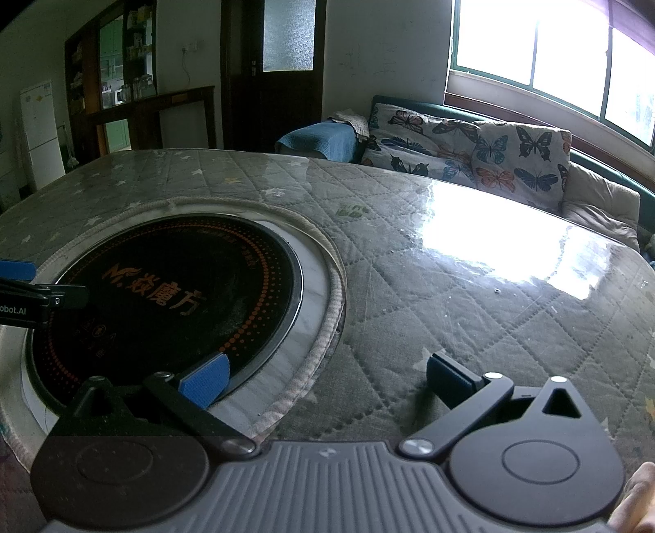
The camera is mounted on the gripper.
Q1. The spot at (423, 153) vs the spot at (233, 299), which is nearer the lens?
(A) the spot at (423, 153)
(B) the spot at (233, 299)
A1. (B) the spot at (233, 299)

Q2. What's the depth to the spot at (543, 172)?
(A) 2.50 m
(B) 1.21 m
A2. (B) 1.21 m

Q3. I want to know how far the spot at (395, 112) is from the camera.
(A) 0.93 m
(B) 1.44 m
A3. (B) 1.44 m

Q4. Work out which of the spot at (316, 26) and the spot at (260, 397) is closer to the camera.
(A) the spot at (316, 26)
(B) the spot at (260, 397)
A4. (B) the spot at (260, 397)

